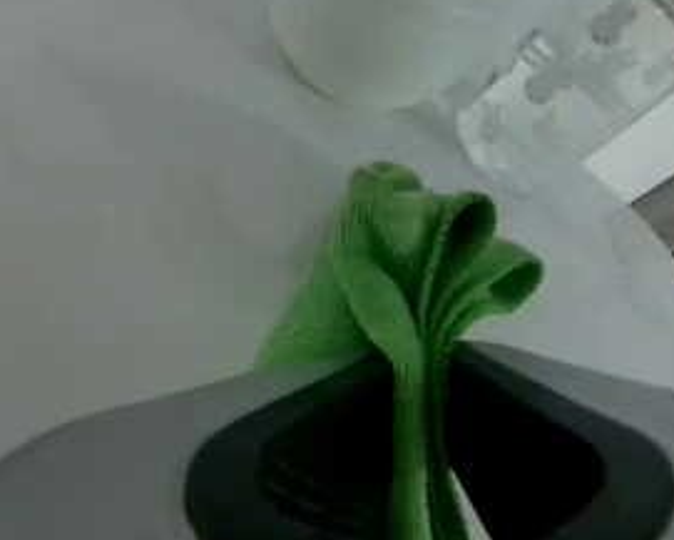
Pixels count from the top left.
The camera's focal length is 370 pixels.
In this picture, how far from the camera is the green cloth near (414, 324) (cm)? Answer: approx. 10.6 centimeters
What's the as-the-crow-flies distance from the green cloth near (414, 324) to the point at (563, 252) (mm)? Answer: approx. 132 millimeters
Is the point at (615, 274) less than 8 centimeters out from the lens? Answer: no
